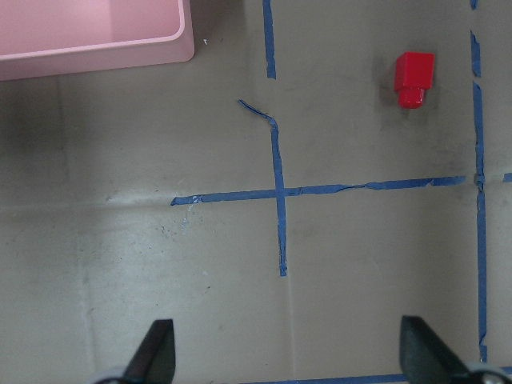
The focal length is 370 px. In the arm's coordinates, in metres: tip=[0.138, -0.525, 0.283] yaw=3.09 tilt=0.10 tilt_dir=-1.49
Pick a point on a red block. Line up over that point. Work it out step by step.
Red block: pixel (414, 66)
Where the gripper would land: (272, 237)
Offset right in the picture ≈ 0.156 m
Offset up in the picture ≈ 0.188 m
Picture right, in the arm's axes = (cos(yaw), sin(yaw)) = (cos(3.09), sin(3.09)) = (-0.999, 0.052)
Picture up, in the arm's axes = (-sin(yaw), cos(yaw)) = (-0.052, -0.999)
Move = offset right × picture right + offset up × picture up = 0.156 × (-0.999, 0.052) + 0.188 × (-0.052, -0.999) = (-0.166, -0.180) m
Goal = tip + move = (0.138, -0.525) + (-0.166, -0.180) = (-0.028, -0.705) m
Length of the move = √((-0.166)² + (-0.180)²) = 0.245 m
Lined up before moving (within 0.02 m)? 0.245 ≥ 0.02, so no
